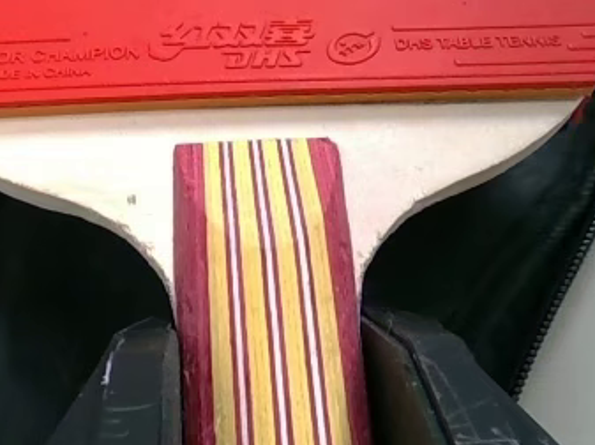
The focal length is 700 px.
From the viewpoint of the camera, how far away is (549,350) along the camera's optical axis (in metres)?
0.153

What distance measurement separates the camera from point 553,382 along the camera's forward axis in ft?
0.491

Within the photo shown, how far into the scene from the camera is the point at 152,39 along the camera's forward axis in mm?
119

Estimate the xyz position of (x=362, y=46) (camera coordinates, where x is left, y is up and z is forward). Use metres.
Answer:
(-0.011, 0.030, 0.123)

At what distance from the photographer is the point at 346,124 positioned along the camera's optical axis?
0.388ft

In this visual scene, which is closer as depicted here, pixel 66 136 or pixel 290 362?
pixel 290 362

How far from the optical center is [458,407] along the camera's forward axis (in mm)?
72

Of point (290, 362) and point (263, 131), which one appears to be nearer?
point (290, 362)

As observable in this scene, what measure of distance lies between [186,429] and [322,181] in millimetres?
43

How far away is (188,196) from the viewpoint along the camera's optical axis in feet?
0.344

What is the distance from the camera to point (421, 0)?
0.415ft

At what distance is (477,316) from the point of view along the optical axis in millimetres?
148

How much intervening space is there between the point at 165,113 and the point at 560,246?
90mm

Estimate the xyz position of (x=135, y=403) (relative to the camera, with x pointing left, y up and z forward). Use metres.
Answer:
(0.017, -0.019, 0.071)

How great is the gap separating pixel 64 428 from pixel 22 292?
3.75 inches

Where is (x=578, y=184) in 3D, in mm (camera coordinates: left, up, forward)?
(-61, 8, 163)

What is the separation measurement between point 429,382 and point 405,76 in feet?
0.202

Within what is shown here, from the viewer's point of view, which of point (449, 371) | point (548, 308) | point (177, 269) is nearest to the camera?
point (449, 371)

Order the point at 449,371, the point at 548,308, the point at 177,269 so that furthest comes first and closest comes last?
1. the point at 548,308
2. the point at 177,269
3. the point at 449,371

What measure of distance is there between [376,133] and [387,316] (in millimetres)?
36

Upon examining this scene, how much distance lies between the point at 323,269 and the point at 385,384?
0.060 feet

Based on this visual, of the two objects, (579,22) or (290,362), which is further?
(579,22)

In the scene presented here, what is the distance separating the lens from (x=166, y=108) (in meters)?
0.117
